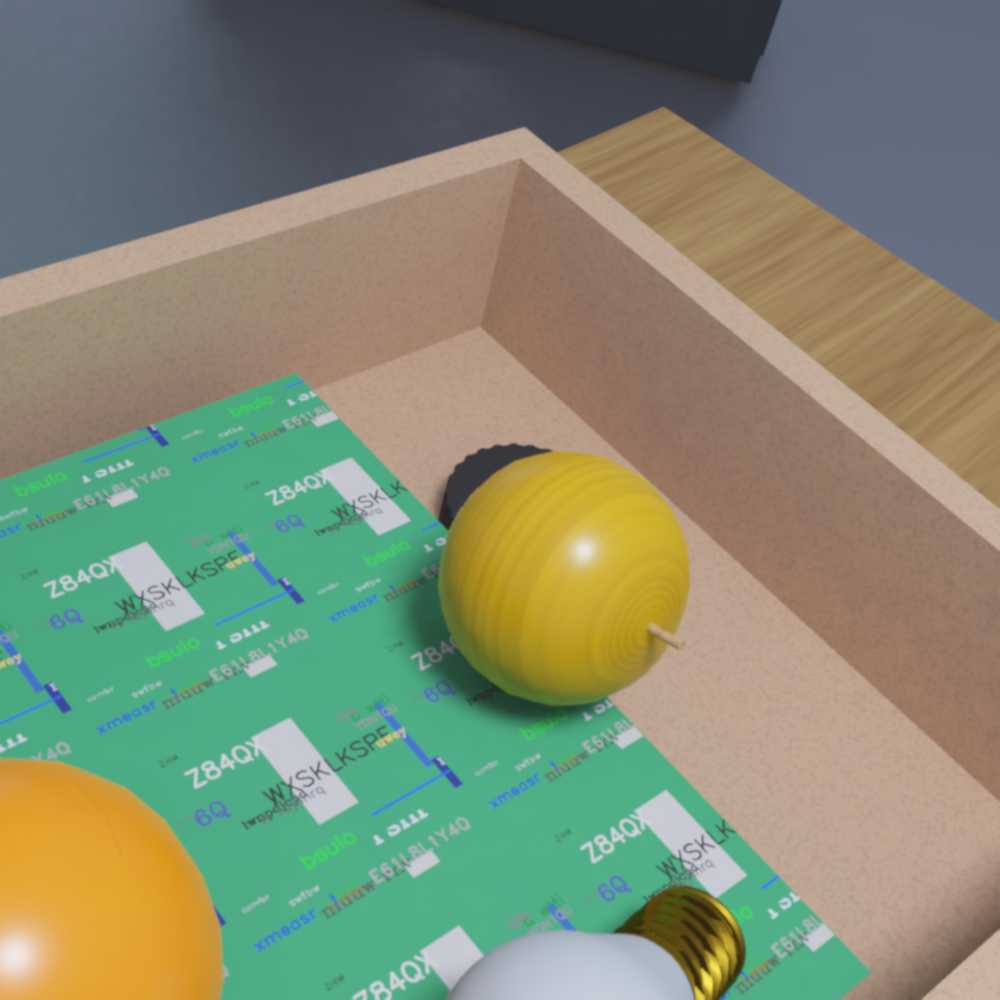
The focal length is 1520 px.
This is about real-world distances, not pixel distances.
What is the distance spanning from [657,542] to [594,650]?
30 millimetres

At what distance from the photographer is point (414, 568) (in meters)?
0.420

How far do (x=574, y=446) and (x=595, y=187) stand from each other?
0.283 ft

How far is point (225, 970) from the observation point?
0.328 m

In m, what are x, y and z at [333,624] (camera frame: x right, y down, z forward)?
(-0.044, 0.033, 0.400)

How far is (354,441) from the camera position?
45.1 centimetres

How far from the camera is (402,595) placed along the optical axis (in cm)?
41.2

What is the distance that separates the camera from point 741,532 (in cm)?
48.7

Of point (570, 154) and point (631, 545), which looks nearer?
point (631, 545)

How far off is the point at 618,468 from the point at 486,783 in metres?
0.084

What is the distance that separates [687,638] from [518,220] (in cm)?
15.4

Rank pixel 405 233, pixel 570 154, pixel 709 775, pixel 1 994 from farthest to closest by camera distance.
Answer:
pixel 570 154 > pixel 405 233 > pixel 709 775 > pixel 1 994

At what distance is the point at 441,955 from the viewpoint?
13.38 inches

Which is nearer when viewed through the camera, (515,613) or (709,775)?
(515,613)

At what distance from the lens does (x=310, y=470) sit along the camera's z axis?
43.9 centimetres

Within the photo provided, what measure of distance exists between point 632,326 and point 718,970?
0.229 meters

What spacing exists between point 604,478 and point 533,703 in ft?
0.219

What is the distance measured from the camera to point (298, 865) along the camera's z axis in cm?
34.9

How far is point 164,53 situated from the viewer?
1799mm

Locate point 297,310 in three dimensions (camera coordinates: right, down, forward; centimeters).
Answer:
(-6.4, -6.0, 47.9)

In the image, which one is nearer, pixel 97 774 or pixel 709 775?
pixel 97 774

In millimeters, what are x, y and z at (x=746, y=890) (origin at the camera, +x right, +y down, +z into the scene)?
(59, 94, 367)

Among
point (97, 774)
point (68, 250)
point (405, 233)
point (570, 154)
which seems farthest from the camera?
point (68, 250)
